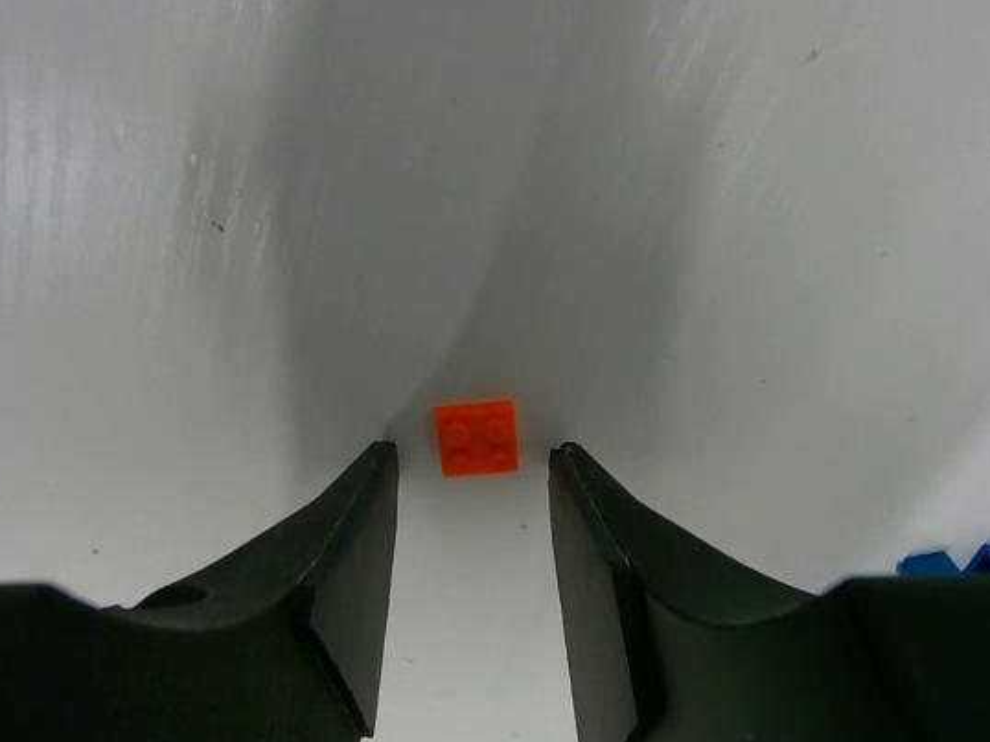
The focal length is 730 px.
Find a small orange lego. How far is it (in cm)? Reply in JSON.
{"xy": [477, 431], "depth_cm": 14.7}
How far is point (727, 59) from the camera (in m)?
0.116
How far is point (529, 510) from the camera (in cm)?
16.0
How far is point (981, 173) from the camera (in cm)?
12.6
